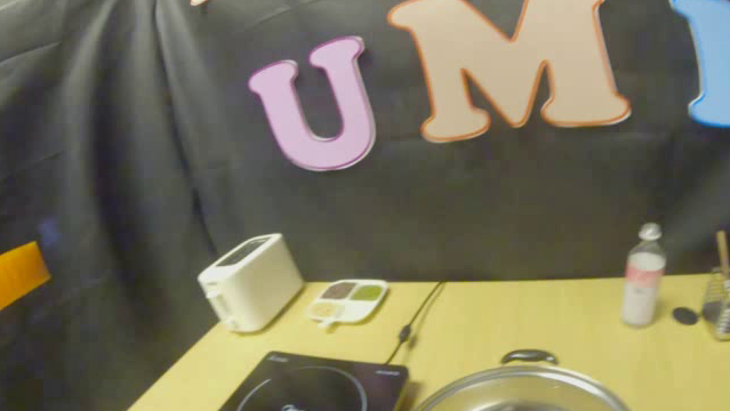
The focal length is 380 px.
1. At what distance from the camera does the spot at pixel <713, 255> appear?
About 50.4 cm.
2. If you stretched a string from the spot at pixel <431, 77> straight to the spot at pixel <155, 405>, how long would it be?
They're about 85.1 cm apart.
3. Kindly provide the distance between the spot at pixel <377, 182> and the spot at pixel <439, 226>.
It comes to 15.8 cm.
4. Estimate how far from the lens the spot at pixel <431, 77> is.
It's about 60.7 cm away.
5. Tell me how far into the scene the spot at pixel <439, 226> sits, measured from the camera.
It's 71.7 cm away.
6. The spot at pixel <155, 405> — depth?
The depth is 51.7 cm.
7. please estimate depth for the spot at pixel <304, 344>
It's 65.2 cm away.
